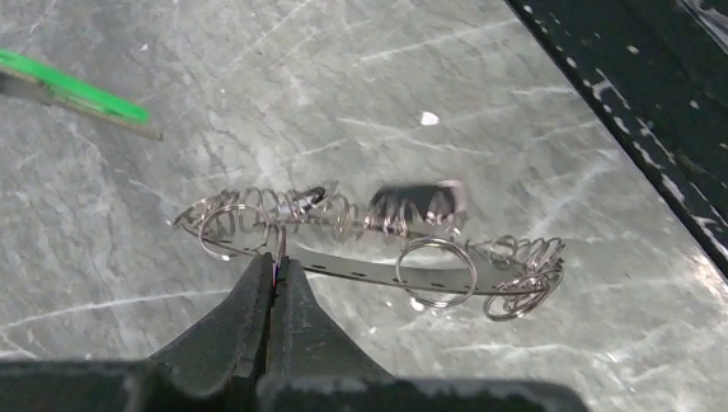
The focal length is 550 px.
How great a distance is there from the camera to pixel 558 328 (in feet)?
0.957

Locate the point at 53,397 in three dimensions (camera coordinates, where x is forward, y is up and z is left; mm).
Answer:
(31, -12, 19)

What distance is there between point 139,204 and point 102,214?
3.2cm

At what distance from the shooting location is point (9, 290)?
1.253ft

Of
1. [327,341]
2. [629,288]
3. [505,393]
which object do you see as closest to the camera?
[505,393]

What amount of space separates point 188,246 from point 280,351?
0.946 feet

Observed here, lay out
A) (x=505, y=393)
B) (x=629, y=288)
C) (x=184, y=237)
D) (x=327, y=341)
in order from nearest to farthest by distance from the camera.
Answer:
(x=505, y=393)
(x=327, y=341)
(x=629, y=288)
(x=184, y=237)

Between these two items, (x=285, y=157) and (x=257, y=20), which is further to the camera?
(x=257, y=20)

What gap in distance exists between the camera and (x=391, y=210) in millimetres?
318

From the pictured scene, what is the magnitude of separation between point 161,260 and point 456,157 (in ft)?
0.657

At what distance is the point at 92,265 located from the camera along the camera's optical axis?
367 mm

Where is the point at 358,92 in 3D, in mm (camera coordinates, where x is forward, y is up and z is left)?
(340, 70, 4)

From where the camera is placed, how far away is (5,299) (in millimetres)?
381

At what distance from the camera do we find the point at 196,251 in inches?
13.76

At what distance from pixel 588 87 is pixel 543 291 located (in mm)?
113

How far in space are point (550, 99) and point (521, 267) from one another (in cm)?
9.4

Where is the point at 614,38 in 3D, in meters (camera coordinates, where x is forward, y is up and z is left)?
(0.309, 0.090, -0.133)

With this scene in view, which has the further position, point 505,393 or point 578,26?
point 578,26

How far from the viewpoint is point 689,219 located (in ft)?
0.941

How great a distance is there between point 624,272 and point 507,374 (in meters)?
0.078

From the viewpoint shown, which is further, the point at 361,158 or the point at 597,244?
the point at 361,158

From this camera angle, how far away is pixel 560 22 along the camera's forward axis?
1.041 ft

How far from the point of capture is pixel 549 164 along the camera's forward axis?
30.7 cm
